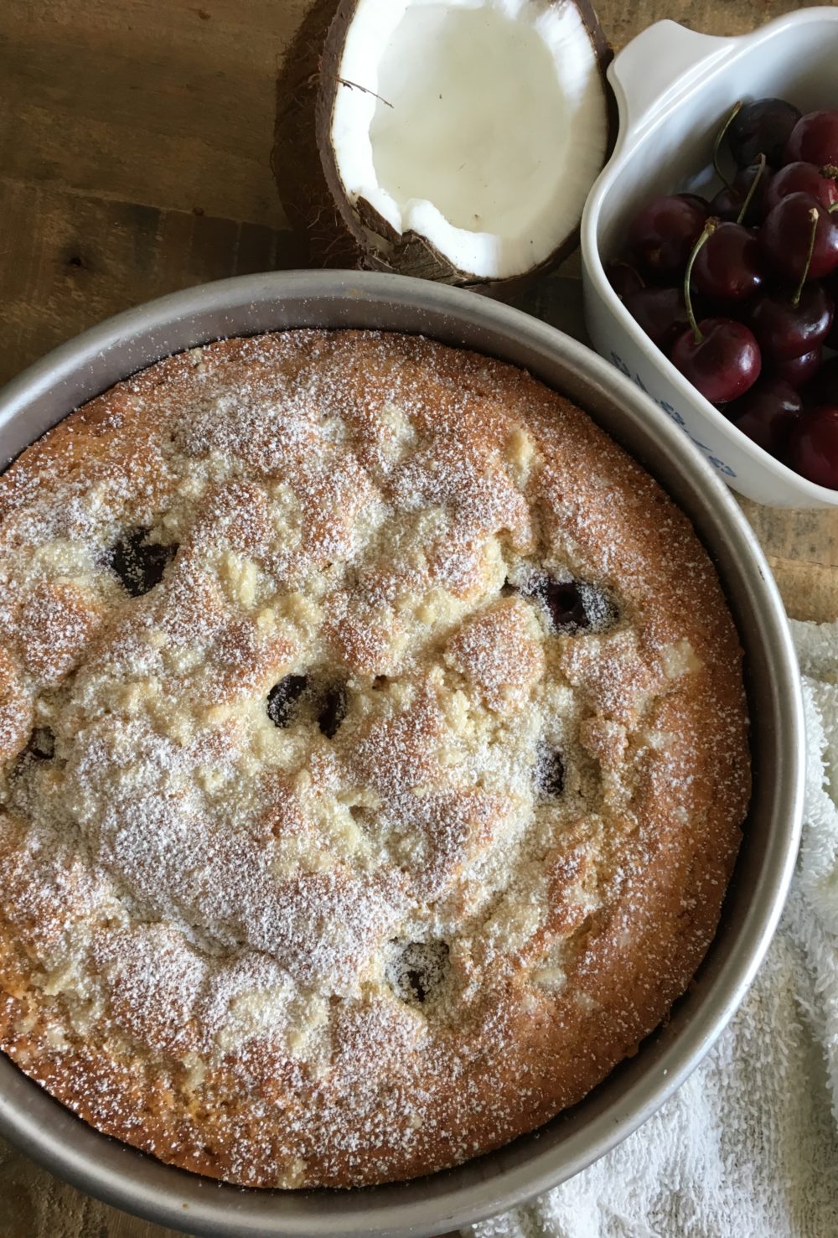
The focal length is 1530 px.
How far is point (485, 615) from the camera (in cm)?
35.9
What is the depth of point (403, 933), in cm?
35.0
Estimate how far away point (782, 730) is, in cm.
36.4
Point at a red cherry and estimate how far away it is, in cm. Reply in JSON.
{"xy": [718, 360], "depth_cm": 38.8}
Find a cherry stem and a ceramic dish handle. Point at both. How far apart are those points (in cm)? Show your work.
Cherry stem: at (689, 277), depth ≈ 39.2 cm
Ceramic dish handle: at (659, 72), depth ≈ 39.0 cm
Difference across the image ≈ 5.2 cm
Depth difference = 39.2 - 39.0 = 0.2 cm
Distance = sqrt(difference across the image^2 + depth difference^2) = sqrt(5.2^2 + 0.2^2) = 5.2 cm
